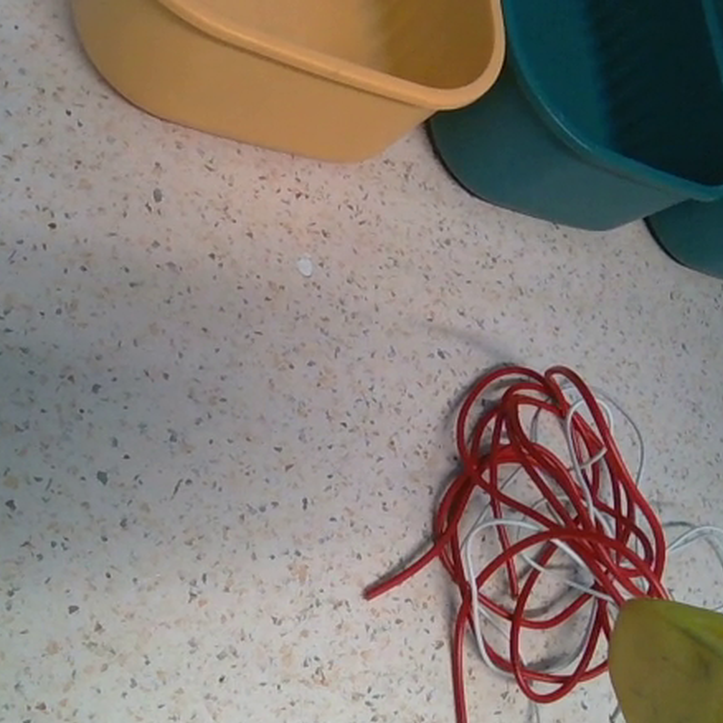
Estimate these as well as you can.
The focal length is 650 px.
- Do the fingers need to come up or go down in the wrist cam's view to aim at the orange bin near (314,78)? Tell me briefly.
- Up from the camera's view.
- vertical offset of the teal plastic bin near (603,127) from the tool axis in the gripper frame? Answer in a sentence.
- Offset is 0.043 m up.
- How much approach distance remains between the fingertips and the teal plastic bin near (603,127)? Tell me briefly.
- About 0.345 m along the axis.
- Along the gripper's axis, how far is the orange bin near (314,78) ahead of the jaws? Tell me briefly.
- Around 0.163 m forward.
